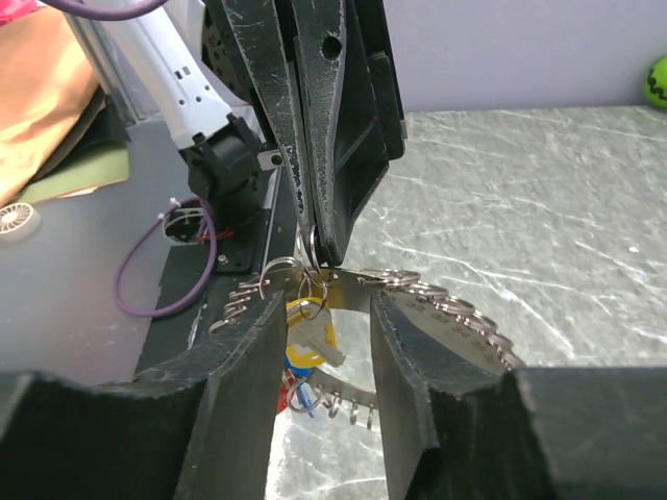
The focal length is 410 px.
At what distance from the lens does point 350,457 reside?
376mm

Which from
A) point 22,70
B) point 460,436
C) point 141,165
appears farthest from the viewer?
point 22,70

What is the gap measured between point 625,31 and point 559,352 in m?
0.567

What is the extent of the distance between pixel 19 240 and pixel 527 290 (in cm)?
68.9

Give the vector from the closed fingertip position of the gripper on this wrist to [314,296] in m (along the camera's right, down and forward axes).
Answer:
(-0.006, 0.002, 0.026)

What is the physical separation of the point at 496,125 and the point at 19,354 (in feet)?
2.462

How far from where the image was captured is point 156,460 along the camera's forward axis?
0.055 metres

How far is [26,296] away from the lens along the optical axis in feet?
1.682

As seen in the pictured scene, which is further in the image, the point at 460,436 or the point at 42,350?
the point at 42,350

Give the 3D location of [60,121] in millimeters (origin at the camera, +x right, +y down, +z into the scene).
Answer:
(-499, -225, 721)

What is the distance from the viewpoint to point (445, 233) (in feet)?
1.792

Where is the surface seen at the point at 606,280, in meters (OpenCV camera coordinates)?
(0.317, 0.039, 0.486)

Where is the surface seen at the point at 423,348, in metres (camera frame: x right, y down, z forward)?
(0.018, 0.022, 0.091)

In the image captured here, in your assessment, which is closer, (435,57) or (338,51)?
(338,51)

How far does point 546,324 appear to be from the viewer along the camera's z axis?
1.486 feet

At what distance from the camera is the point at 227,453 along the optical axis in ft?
0.249

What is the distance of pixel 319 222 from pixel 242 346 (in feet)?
0.216

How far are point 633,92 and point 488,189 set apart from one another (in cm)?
40.1

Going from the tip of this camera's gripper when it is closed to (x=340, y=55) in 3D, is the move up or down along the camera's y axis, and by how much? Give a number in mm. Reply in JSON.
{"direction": "up", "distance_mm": 91}

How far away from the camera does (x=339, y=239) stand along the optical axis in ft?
0.500

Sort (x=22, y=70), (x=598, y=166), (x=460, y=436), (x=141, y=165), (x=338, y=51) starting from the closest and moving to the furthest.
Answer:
1. (x=460, y=436)
2. (x=338, y=51)
3. (x=598, y=166)
4. (x=141, y=165)
5. (x=22, y=70)

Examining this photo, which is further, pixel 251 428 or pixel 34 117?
pixel 34 117

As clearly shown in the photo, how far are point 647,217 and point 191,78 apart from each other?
1.968 ft

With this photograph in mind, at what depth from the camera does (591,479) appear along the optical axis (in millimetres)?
29

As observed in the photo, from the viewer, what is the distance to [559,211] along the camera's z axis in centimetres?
56.1

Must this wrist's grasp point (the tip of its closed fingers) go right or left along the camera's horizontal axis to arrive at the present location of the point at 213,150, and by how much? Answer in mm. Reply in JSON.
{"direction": "left", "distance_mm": 137}

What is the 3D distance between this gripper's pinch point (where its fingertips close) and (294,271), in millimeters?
34
